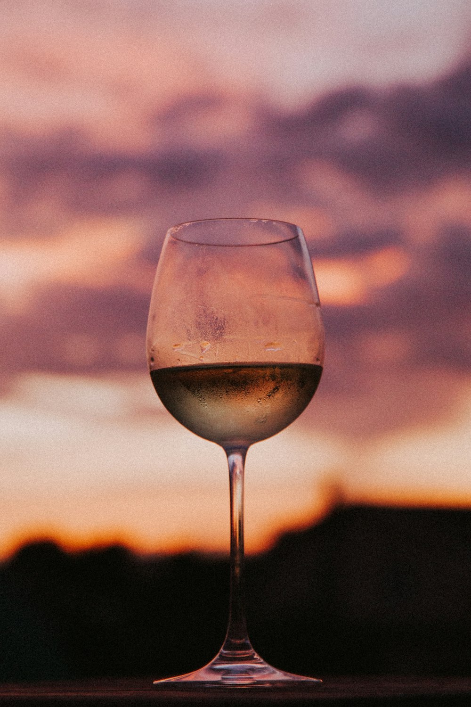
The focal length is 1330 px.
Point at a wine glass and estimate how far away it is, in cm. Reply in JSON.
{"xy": [234, 374], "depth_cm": 63.0}
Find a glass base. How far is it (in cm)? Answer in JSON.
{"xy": [237, 675], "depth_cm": 56.1}
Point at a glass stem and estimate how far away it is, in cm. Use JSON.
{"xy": [237, 564], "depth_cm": 60.6}
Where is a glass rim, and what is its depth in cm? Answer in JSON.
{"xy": [238, 220], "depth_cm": 67.1}
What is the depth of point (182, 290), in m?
0.646
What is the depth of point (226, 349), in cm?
62.8
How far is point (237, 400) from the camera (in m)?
0.635
